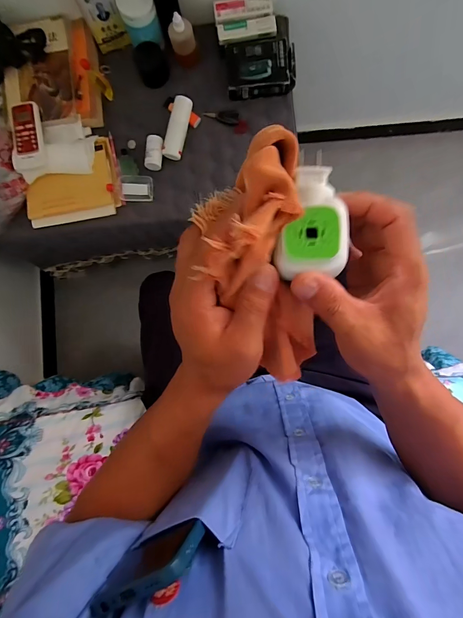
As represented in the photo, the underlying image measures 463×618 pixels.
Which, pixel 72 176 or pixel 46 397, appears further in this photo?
pixel 46 397

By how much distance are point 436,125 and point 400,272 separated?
51.94 inches

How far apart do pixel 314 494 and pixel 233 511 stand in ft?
0.218

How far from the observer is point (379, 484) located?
0.951ft

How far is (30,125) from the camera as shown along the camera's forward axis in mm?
612

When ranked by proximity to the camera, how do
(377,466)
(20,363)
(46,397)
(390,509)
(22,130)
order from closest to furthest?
1. (390,509)
2. (377,466)
3. (22,130)
4. (46,397)
5. (20,363)

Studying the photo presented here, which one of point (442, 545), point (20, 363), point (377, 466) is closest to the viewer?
point (442, 545)

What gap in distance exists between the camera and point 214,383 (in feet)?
0.820

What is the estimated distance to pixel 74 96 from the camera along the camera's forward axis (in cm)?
64.2

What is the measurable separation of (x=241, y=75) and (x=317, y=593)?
0.784 meters

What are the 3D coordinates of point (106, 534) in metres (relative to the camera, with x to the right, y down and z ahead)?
(-0.105, 0.190, 0.273)

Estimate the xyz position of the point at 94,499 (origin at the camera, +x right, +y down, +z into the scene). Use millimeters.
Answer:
(-133, 185, 314)

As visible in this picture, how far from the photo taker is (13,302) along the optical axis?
3.325ft

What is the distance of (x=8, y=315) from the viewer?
996mm

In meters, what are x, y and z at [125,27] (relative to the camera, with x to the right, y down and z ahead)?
(-0.211, -0.561, 0.624)

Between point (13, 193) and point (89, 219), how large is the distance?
153mm

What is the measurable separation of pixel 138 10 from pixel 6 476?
92.2 centimetres

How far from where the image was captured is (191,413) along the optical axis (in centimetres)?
27.2

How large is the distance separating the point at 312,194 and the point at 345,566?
0.790 ft

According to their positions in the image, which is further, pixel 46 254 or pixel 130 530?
pixel 46 254

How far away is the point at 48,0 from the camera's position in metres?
0.611

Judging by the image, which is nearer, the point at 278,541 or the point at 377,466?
the point at 278,541

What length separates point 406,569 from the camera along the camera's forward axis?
20.1 centimetres
